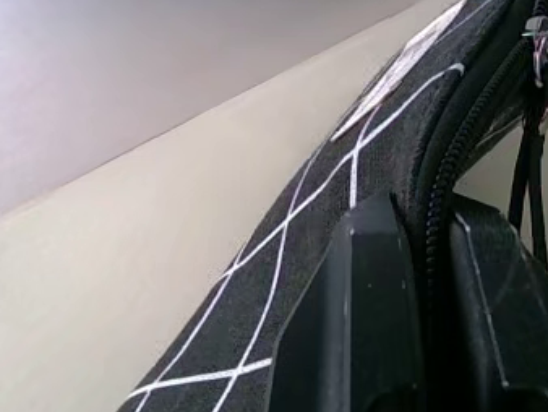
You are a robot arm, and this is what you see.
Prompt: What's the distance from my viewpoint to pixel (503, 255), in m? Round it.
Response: 0.07 m.

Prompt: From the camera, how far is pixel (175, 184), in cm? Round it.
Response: 24 cm.

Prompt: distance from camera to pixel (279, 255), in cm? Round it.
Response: 16 cm.

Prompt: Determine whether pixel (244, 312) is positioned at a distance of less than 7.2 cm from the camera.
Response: No.

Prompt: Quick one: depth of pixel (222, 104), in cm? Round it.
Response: 28 cm.

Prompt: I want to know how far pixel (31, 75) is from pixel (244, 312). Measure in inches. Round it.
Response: 8 in.

